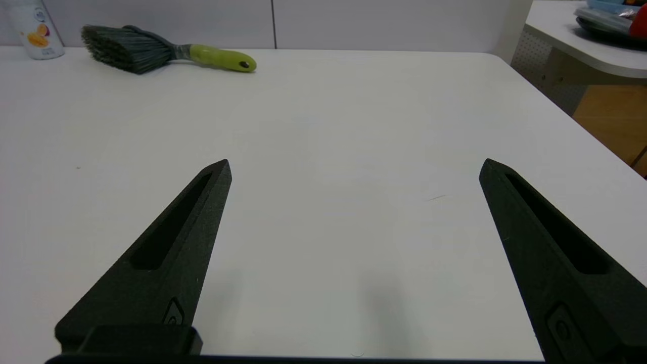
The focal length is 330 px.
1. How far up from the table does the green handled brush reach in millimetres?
52
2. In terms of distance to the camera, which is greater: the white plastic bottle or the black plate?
black plate
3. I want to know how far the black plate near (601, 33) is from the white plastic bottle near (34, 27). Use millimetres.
1018
